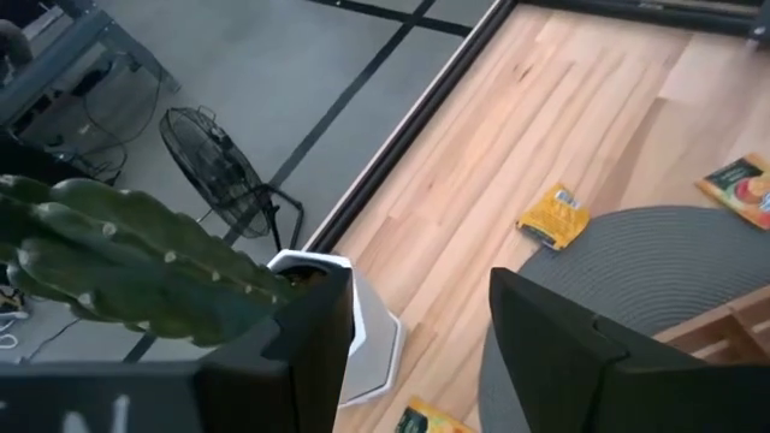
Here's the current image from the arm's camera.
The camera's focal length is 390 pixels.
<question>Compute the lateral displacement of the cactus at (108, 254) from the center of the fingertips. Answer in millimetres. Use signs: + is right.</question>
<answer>-128</answer>
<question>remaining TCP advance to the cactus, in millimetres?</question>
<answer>50</answer>
